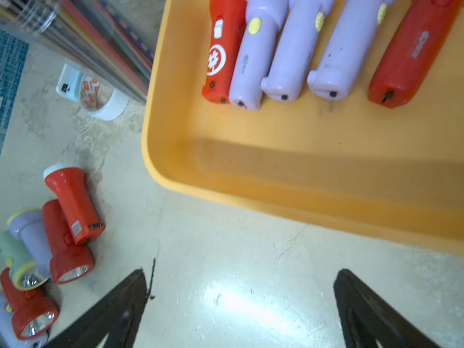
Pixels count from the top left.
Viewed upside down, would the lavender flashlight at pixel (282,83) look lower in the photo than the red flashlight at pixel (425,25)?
no
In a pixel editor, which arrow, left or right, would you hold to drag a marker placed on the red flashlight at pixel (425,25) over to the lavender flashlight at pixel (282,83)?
left
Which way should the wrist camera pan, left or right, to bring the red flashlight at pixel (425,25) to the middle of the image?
right
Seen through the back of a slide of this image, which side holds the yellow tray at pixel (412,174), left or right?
left
